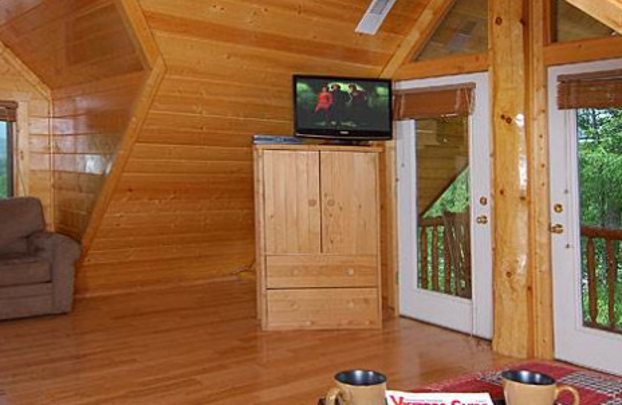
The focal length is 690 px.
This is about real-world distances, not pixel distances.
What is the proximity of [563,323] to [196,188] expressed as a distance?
3.16 metres

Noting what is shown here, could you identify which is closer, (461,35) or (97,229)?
(461,35)

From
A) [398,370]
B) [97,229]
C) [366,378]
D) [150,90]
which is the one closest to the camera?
[366,378]

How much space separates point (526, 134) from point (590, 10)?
2.06 m

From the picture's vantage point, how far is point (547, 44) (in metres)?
3.92

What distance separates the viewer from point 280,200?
192 inches

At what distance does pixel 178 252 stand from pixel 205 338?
1855 mm

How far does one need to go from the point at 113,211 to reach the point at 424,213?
2.47 m

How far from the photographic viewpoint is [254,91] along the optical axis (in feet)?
16.7

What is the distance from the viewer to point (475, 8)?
15.2 ft

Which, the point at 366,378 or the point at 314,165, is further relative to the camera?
the point at 314,165

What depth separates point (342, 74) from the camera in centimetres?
522

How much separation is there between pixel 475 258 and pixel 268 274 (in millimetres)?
1420

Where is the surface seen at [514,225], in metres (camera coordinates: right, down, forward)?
(1.20, 0.14, 4.06)

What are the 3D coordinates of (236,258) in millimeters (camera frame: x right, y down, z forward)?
(-728, 547, 6856)

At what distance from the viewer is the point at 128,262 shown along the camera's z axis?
617 centimetres

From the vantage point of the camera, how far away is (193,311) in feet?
18.0

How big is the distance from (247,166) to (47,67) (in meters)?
1.82

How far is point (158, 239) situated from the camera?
20.1ft

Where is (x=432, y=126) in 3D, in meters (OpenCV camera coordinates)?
(0.87, -0.54, 4.91)

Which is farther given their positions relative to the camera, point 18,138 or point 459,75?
point 18,138

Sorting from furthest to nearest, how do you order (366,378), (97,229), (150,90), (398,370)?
1. (97,229)
2. (150,90)
3. (398,370)
4. (366,378)

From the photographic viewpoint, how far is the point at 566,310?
3.94 meters
